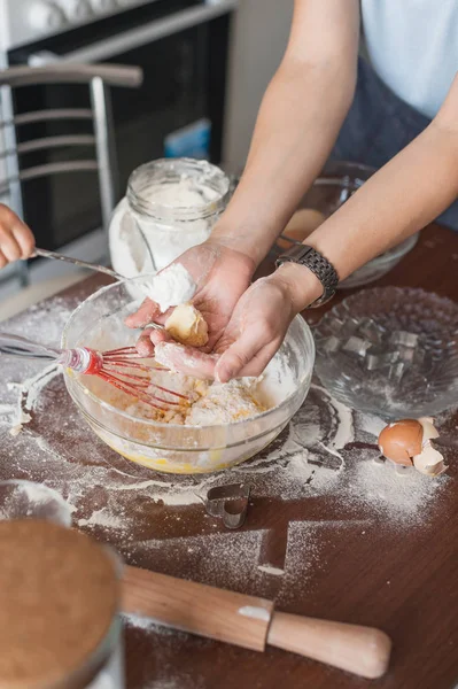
please estimate depth for the eggshell seen at (402, 441)
=> Approximately 1072mm.
I wonder if the wristwatch is further away from the camera than the rolling pin seen at (253, 621). Yes or no?
=> Yes.
The glass mixing bowl seen at (177, 436) — depth?
=> Approximately 1019mm.
The glass jar seen at (165, 214) or the spot at pixel (388, 560): which one is farther away from the camera?
=> The glass jar seen at (165, 214).
Give me the range from the camera to the spot at pixel (452, 380).
=> Approximately 1188mm.
How far away does the spot at pixel (280, 531) sit from the point where this was shot?
=> Approximately 1031mm.
How far is the spot at pixel (185, 513) from me, looking through this camera?
=> Approximately 1040mm.
